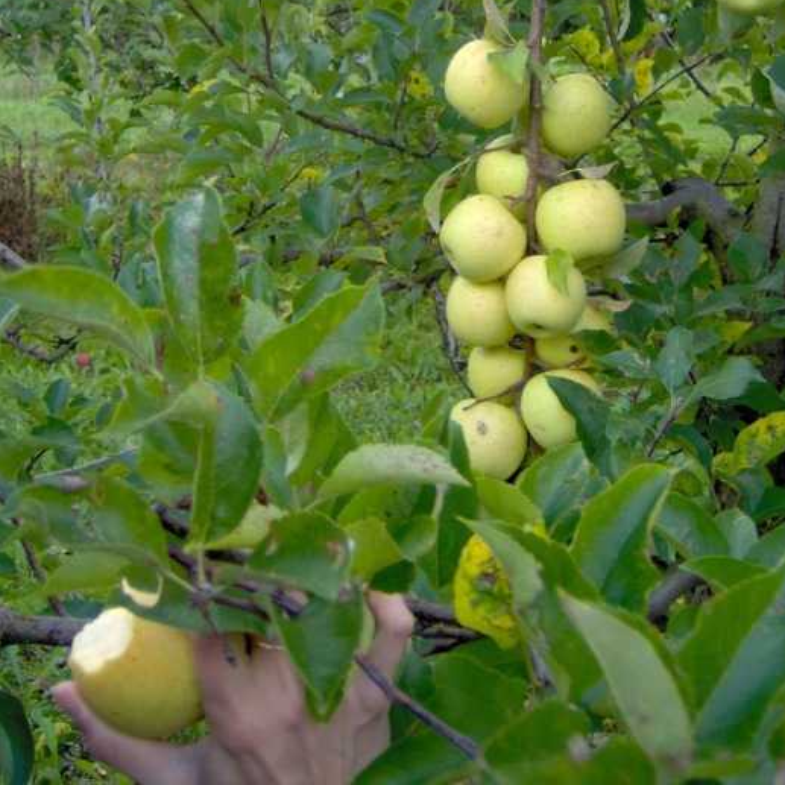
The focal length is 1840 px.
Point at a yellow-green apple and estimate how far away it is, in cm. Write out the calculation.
Pixel: (137, 674)
Edge pixels: (84, 627), (192, 723)
Apparent size = √((192 - 84)² + (723 - 627)²) = 144 px
Actual size ≈ 7.1 cm
Distance = focal length × actual size / apparent size = 1840 × 7.1 / 144 = 90.7 cm
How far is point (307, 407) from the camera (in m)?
0.941
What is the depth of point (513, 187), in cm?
144.7
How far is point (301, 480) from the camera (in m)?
0.940
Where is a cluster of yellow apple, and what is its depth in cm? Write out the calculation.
Pixel: (515, 275)
Edge pixels: (500, 47), (506, 479)
Apparent size = √((506 - 500)² + (479 - 47)²) = 432 px
Actual size ≈ 33.7 cm
Distance = focal length × actual size / apparent size = 1840 × 33.7 / 432 = 143.5 cm
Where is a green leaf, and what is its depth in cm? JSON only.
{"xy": [753, 647], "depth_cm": 77.1}
